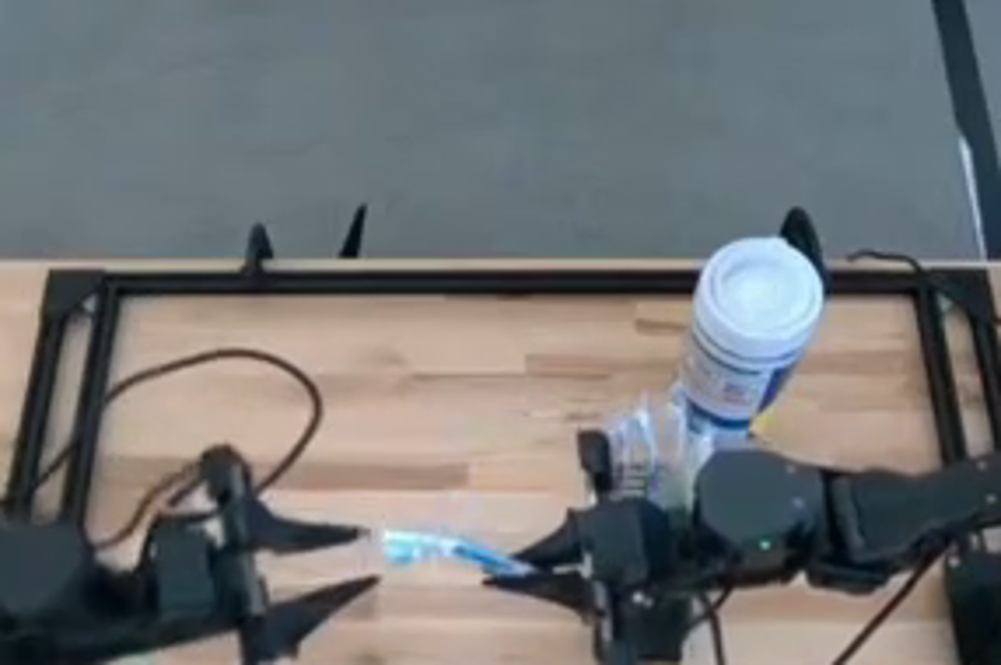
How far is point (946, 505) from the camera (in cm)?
71.3
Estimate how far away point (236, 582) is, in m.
0.722
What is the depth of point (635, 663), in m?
0.730
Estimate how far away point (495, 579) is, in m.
0.779
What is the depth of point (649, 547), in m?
0.704
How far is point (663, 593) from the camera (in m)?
0.694
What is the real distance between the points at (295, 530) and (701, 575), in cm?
27.0
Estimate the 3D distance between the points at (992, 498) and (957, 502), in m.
0.021
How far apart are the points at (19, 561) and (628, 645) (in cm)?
37.7
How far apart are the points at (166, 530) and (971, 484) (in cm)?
49.9
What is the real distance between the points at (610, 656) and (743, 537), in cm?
12.3
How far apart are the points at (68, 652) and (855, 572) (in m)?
0.505
